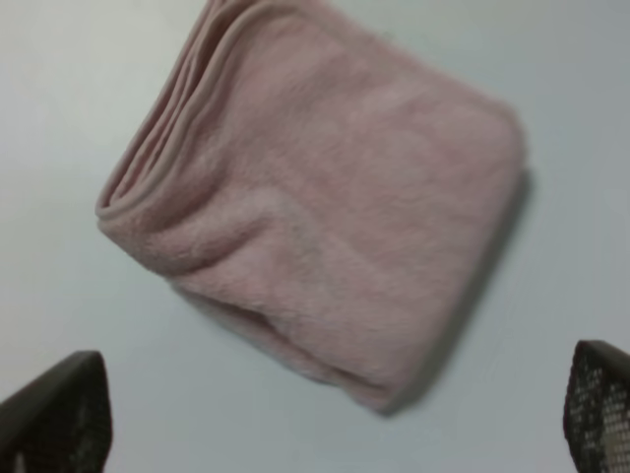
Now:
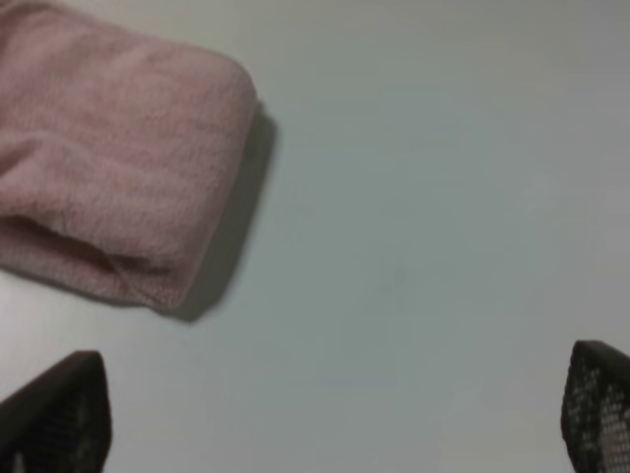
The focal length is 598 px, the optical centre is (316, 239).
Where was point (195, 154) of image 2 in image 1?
[440, 253]
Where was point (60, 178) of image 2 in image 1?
[289, 272]
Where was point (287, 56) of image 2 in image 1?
[569, 87]
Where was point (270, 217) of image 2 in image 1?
[500, 311]
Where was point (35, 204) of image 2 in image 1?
[261, 307]
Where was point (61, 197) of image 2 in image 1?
[289, 301]
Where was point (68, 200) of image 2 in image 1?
[296, 306]
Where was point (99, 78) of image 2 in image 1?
[344, 125]
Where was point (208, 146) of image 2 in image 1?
[457, 243]
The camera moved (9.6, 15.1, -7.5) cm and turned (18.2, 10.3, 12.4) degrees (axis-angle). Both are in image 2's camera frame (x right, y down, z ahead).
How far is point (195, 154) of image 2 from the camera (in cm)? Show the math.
Same point in image 1: (440, 253)
Lens distortion: small
Corrected for the turn = (440, 253) rotated by (-18.2, -10.3, -12.4) degrees = (356, 431)
Parallax in y = 431 - 154 = 277 px
Pixels from centre = 431 - 239 = 192 px
Depth = (focal length × move down - pixels from centre × move ahead) / parallax = (598 × 15.1 - 192 × (-7.5)) / 277 = (9029.8 - (-1440)) / 277 = 10469.8 / 277 = 37.8 cm
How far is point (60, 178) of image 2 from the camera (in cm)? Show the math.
Same point in image 1: (289, 272)
Lens distortion: small
Corrected for the turn = (289, 272) rotated by (-18.2, -10.3, -12.4) degrees = (204, 493)
Parallax in y = 493 - 178 = 315 px
Pixels from centre = 493 - 239 = 254 px
Depth = (focal length × move down - pixels from centre × move ahead) / parallax = (598 × 15.1 - 254 × (-7.5)) / 315 = (9029.8 - (-1905)) / 315 = 10934.8 / 315 = 34.7 cm
